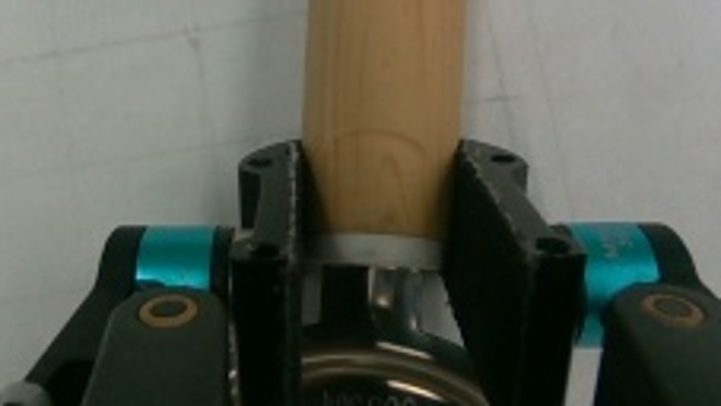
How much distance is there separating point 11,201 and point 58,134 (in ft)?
0.043

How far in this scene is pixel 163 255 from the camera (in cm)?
7.9

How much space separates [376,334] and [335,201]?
0.055ft

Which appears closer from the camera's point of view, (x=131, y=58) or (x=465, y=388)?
(x=465, y=388)

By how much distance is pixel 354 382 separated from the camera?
82 mm

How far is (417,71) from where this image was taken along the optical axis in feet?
0.283

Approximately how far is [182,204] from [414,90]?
1.73 inches

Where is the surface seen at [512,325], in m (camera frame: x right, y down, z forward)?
(0.015, 0.012, 0.073)

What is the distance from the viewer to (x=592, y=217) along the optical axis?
11.2 centimetres

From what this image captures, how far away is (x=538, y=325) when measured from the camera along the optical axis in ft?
0.232

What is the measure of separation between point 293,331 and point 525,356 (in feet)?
0.077

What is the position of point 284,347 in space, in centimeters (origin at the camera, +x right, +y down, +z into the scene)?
(-0.8, 1.4, 6.9)

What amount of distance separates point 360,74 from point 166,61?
4.0cm

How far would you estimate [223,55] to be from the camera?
11.1 centimetres

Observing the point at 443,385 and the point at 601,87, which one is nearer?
the point at 443,385

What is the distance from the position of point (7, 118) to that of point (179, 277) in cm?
5.3

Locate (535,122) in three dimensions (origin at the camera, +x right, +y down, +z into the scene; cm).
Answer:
(2.8, -1.3, 11.3)

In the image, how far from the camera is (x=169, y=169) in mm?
109

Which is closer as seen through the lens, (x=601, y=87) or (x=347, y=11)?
(x=347, y=11)

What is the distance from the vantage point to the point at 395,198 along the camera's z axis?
8.6 cm

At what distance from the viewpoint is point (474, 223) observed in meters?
0.081
